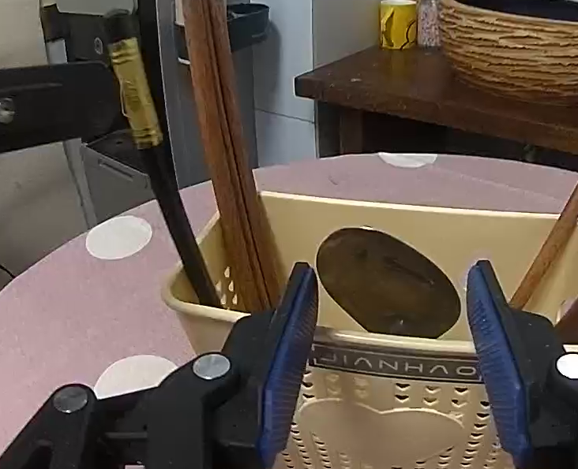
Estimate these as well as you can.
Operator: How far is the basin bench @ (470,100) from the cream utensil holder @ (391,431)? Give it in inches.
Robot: roughly 26.2in
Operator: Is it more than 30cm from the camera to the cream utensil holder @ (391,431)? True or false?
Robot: false
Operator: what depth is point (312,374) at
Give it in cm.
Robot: roughly 15.0cm
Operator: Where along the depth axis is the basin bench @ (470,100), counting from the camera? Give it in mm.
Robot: roughly 707mm
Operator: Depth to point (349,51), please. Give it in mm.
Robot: roughly 973mm
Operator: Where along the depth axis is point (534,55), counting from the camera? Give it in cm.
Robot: roughly 60.4cm
